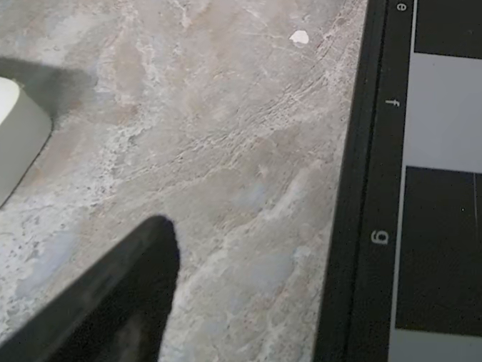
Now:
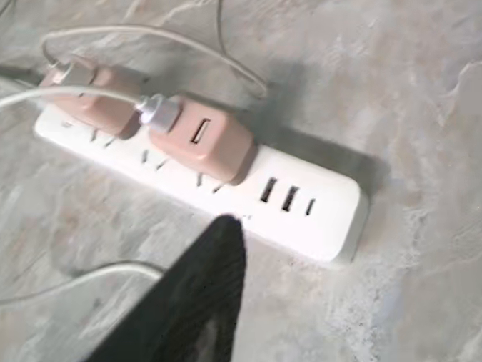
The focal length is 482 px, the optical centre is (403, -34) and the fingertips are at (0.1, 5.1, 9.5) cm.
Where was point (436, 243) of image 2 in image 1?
[149, 166]
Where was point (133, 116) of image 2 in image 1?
out of view
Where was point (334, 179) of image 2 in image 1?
out of view
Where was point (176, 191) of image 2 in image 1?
out of view
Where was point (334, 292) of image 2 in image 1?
out of view
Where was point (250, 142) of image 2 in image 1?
out of view
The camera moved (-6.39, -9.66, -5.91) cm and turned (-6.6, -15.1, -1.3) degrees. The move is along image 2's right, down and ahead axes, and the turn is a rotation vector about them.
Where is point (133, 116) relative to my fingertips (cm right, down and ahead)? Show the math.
Same point in image 1: out of view, so can't triangulate
Estimated depth ≈ 29.7 cm
Right of the camera ≈ -16.7 cm
Down from the camera ≈ 8.6 cm
Offset = (right, down, depth) - fingertips = (-16.7, 8.6, 29.7) - (0.1, 5.1, 9.5) = (-16.8, 3.5, 20.2) cm
Between the fingers? no
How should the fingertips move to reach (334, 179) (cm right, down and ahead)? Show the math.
Same point in image 1: out of view, so can't triangulate
Estimated depth ≈ 27.1 cm
Right of the camera ≈ -3.9 cm
Down from the camera ≈ 11.2 cm
Offset = (right, down, depth) - fingertips = (-3.9, 11.2, 27.1) - (0.1, 5.1, 9.5) = (-4.0, 6.1, 17.6) cm
Between the fingers? no
